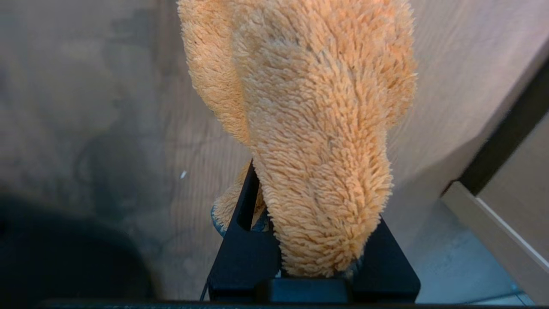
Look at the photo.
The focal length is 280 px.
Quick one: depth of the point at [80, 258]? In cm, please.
That's 43.6 cm.
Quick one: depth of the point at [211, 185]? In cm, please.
That's 45.4 cm.
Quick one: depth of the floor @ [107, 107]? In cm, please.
That's 34.3 cm.
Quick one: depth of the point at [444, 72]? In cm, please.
That's 43.1 cm.
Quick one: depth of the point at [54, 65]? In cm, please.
That's 30.3 cm.
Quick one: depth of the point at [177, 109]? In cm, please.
That's 36.3 cm.
